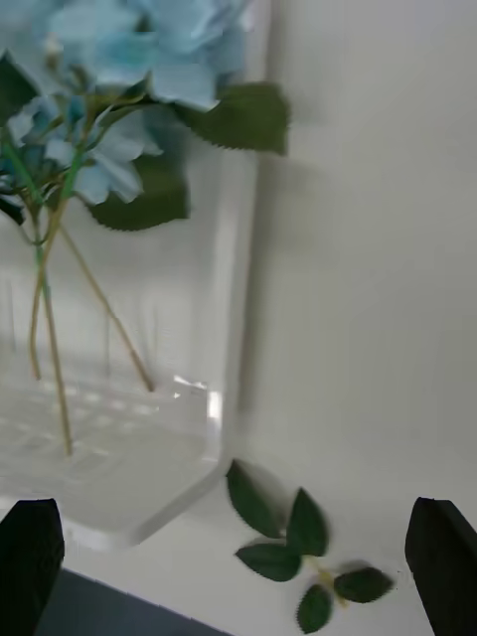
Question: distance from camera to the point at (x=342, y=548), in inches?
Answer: 12 in

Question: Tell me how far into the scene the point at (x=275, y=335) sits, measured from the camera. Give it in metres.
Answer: 0.29 m

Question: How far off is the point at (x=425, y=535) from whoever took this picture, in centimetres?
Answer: 10 cm

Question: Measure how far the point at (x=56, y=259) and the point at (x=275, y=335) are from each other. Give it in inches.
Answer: 8 in

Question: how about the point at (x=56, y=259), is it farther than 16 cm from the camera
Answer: yes

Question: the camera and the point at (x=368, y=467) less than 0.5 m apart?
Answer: yes

